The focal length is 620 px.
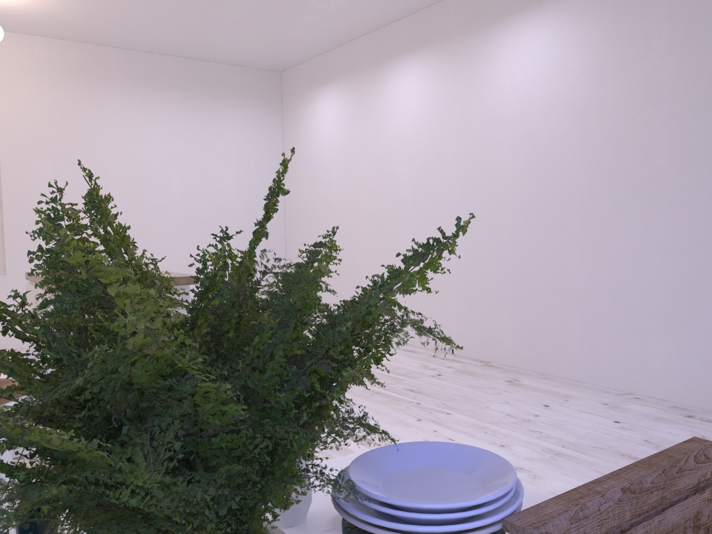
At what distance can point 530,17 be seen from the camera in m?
4.37

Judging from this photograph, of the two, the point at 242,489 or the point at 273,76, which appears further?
the point at 273,76

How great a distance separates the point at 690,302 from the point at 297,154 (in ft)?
15.2

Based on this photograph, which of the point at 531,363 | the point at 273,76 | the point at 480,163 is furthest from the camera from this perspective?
the point at 273,76

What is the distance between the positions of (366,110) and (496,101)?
1.65m

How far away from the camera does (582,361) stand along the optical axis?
418 cm

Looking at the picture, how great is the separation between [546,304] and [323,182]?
3084mm

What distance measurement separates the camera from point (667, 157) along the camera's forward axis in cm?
364

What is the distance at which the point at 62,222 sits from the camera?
19.6ft

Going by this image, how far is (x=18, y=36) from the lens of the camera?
18.7 feet

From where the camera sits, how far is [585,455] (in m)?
2.87

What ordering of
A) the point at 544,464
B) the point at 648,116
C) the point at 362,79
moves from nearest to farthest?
the point at 544,464 → the point at 648,116 → the point at 362,79

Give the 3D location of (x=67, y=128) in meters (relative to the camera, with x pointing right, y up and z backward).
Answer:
(-2.79, 1.34, -5.97)

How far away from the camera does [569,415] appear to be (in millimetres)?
3473

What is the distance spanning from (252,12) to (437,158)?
2018 millimetres

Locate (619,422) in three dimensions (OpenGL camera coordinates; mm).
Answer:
(1428, -841, -3336)

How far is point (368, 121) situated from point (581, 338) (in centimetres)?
296

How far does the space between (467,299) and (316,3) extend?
274cm

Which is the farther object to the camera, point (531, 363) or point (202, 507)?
point (531, 363)

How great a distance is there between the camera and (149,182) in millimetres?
6447

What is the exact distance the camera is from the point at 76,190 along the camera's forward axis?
19.8 feet

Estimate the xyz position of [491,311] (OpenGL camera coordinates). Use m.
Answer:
(1.06, -0.34, -4.81)
